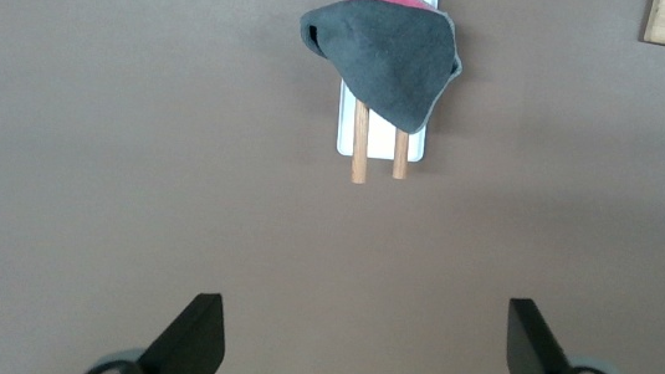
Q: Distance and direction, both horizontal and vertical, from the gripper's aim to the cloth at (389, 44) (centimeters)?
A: 0.2 cm to the right, then 12.6 cm up
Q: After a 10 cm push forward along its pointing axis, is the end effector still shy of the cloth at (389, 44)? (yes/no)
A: yes
